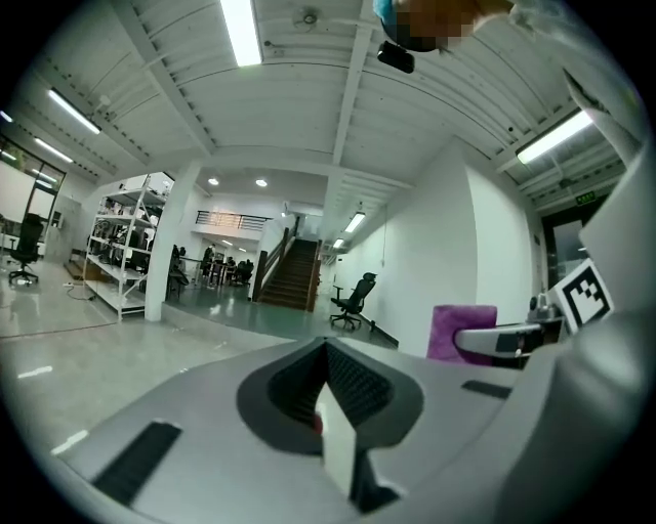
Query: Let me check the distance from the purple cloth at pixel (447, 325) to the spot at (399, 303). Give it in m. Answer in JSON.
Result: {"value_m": 2.18}
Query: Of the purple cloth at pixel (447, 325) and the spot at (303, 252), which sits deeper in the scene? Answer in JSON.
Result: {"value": "spot at (303, 252)"}
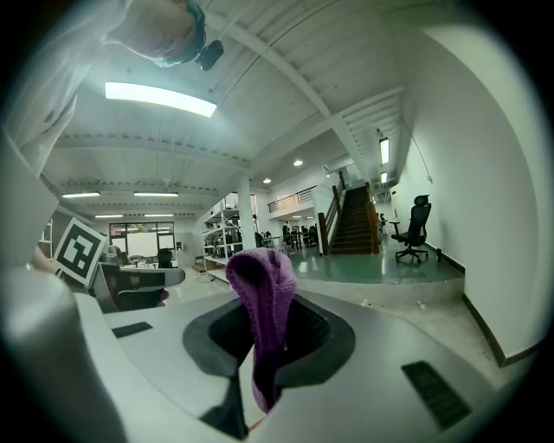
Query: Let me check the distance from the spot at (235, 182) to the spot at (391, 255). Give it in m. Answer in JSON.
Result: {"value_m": 4.10}
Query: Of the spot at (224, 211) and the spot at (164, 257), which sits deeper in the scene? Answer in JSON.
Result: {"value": "spot at (164, 257)"}
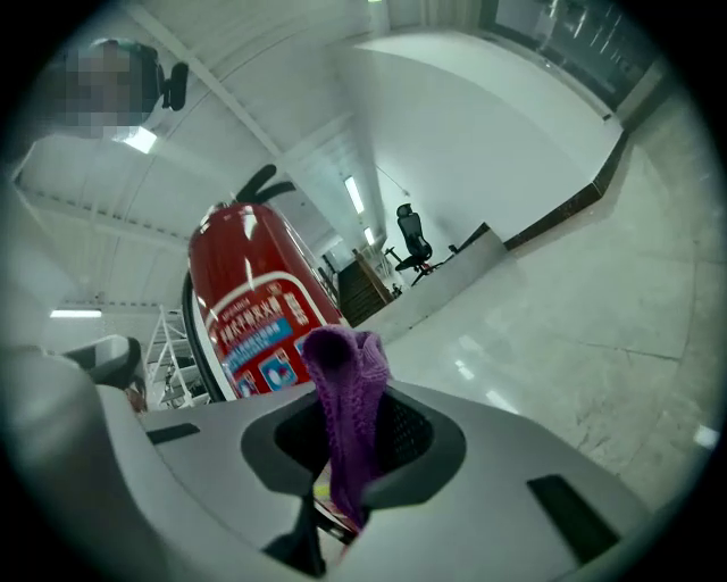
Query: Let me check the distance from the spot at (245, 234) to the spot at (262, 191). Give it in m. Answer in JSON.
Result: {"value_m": 0.11}
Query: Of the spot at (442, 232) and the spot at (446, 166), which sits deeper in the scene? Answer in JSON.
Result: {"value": "spot at (442, 232)"}
